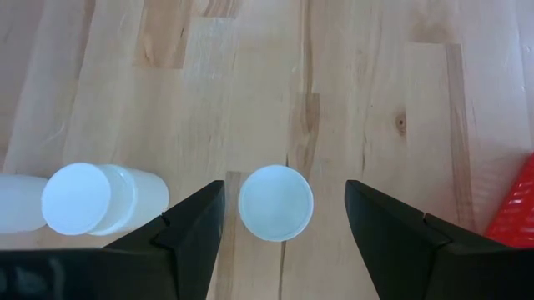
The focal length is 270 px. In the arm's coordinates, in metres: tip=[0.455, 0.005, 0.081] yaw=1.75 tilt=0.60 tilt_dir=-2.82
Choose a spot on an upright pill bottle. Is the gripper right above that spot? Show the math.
Upright pill bottle: pixel (277, 202)
Spot straight below the gripper: (292, 196)
Error right in the picture ≈ -0.008 m
Error up in the picture ≈ -0.003 m
Picture right, in the arm's axes = (cos(yaw), sin(yaw)) = (cos(1.75), sin(1.75)) = (-0.178, 0.984)
Picture up, in the arm's axes = (-sin(yaw), cos(yaw)) = (-0.984, -0.178)
Move = error right × picture right + error up × picture up = -0.008 × (-0.178, 0.984) + (-0.003) × (-0.984, -0.178) = (0.004, -0.007) m
New position = tip + move = (0.455, 0.005) + (0.004, -0.007) = (0.459, -0.002) m
Length of the move = √(0.004² + (-0.007)²) = 0.008 m
Lined up (within 0.02 m)? 0.008 < 0.02, so yes
